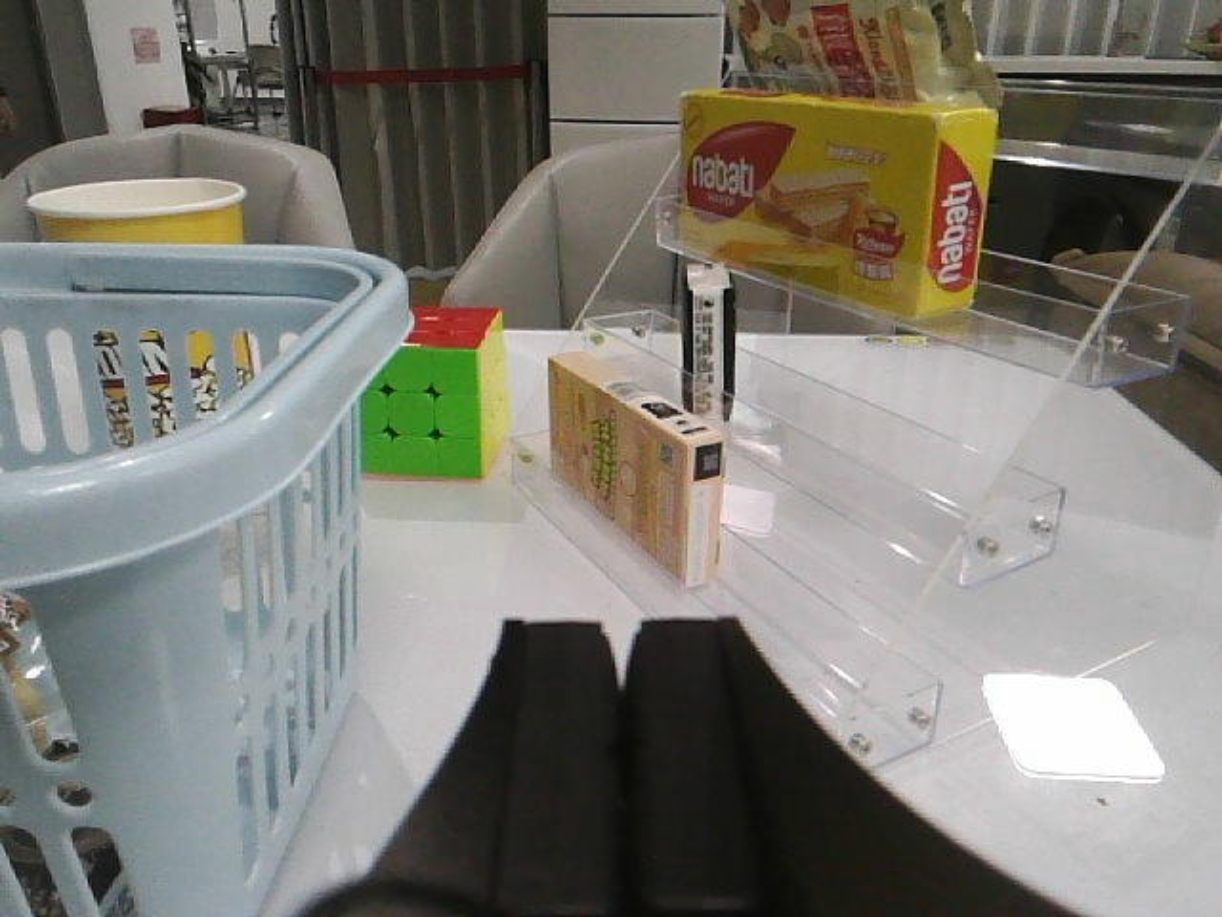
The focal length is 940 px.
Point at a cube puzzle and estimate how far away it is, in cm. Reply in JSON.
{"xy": [436, 392], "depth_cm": 58.6}
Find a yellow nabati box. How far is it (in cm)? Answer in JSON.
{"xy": [841, 191], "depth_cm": 45.1}
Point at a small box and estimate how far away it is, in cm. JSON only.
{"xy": [634, 461], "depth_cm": 50.1}
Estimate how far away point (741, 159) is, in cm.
50.7
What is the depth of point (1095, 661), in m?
0.44
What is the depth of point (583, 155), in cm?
107.3
